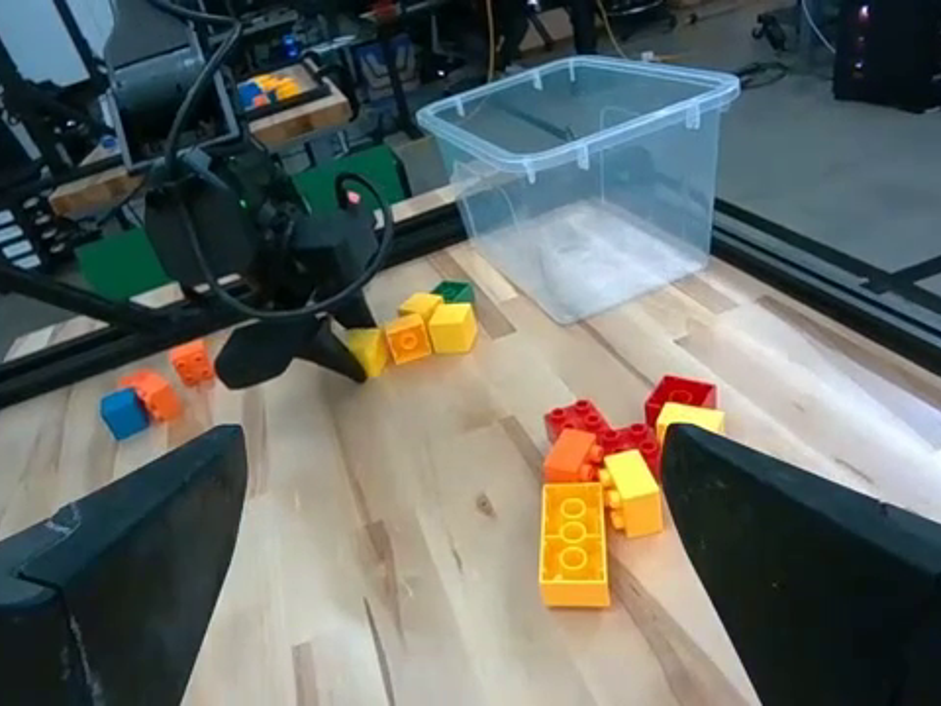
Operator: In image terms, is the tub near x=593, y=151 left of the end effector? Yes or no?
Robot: no
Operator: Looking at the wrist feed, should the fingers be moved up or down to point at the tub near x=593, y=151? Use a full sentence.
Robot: In the wrist camera frame, the gripper points at the tub near x=593, y=151 by going up.
